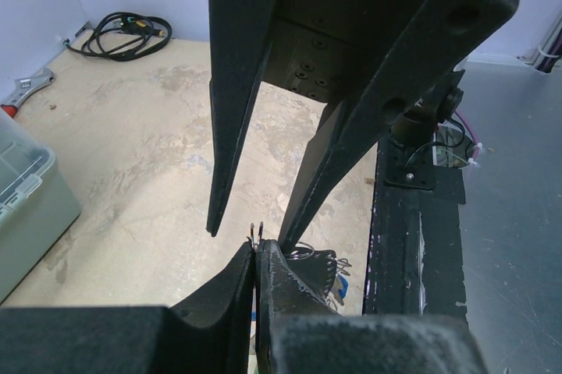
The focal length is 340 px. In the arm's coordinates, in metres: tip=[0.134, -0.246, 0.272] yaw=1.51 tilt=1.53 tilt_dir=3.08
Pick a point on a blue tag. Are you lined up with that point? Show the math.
Blue tag: at (341, 289)
Spot straight below the gripper: (283, 370)
Offset right in the image ~ 0.072 m
Offset up in the image ~ 0.088 m
Image right, in the arm's axes = (cos(yaw), sin(yaw)) = (cos(1.51), sin(1.51)) = (0.061, 0.998)
Image up, in the arm's axes = (-sin(yaw), cos(yaw)) = (-0.998, 0.061)
Move = offset right * image right + offset up * image up = 0.072 * (0.061, 0.998) + 0.088 * (-0.998, 0.061) = (-0.083, 0.077) m
Goal = tip + move = (0.134, -0.246) + (-0.083, 0.077) = (0.051, -0.169) m
Length of the move = sqrt((-0.083)**2 + 0.077**2) = 0.113 m
Lined up (within 0.02 m)? 0.113 >= 0.02, so no
